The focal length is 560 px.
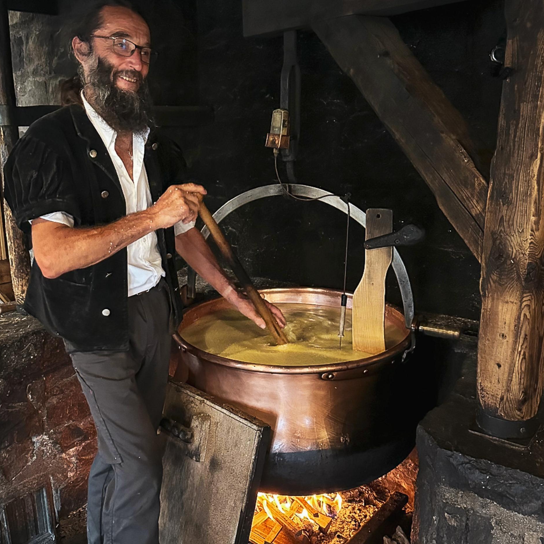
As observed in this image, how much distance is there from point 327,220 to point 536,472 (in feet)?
5.70

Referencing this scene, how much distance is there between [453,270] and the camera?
253cm

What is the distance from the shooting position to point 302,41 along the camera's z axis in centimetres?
279

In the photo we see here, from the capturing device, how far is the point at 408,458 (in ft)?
8.82

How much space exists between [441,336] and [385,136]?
1039 mm

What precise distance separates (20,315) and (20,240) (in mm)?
342

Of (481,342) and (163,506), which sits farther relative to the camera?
(163,506)

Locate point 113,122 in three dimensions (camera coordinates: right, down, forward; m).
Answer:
(-0.49, -0.46, 1.73)

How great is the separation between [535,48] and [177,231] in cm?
132

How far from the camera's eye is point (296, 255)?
10.2ft

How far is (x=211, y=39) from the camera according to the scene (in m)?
3.15

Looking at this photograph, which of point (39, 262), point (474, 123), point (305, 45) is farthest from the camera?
point (305, 45)

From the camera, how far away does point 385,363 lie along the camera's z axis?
1.99 metres

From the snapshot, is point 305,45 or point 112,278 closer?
point 112,278

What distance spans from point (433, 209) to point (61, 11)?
2206 millimetres

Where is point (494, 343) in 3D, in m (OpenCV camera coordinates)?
(0.62, 0.20, 1.57)

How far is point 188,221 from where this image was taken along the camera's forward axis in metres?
1.68

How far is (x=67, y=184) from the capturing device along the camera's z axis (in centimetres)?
157

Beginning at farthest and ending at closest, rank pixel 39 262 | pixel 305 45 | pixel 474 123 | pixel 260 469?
pixel 305 45 → pixel 474 123 → pixel 260 469 → pixel 39 262

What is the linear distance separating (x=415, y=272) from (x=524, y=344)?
1.16m

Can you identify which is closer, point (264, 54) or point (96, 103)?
point (96, 103)

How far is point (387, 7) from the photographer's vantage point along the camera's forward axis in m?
1.90

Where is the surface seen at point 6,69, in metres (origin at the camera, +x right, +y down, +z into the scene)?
(-1.05, -0.80, 2.23)
